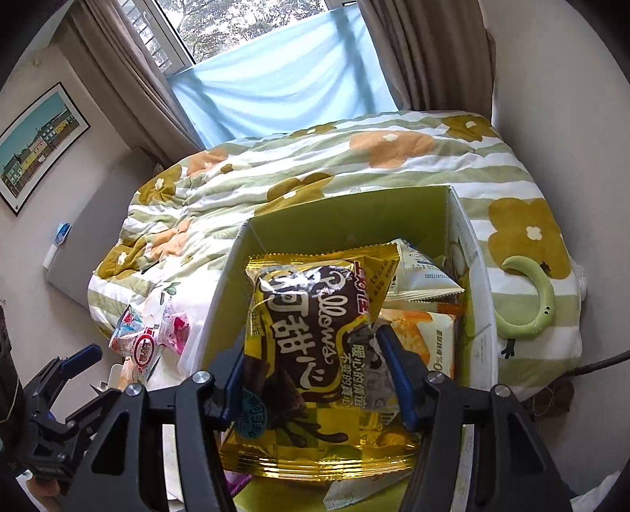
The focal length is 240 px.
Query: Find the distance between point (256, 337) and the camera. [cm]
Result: Point (256, 337) sits about 8.9 centimeters away.
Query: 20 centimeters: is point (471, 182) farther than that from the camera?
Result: Yes
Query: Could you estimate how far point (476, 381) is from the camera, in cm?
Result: About 13.4 centimeters from the camera.
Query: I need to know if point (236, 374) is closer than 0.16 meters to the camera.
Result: Yes
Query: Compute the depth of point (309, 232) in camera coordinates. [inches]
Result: I'd say 11.5 inches.
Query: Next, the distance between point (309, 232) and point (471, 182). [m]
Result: Looks like 0.564 meters.
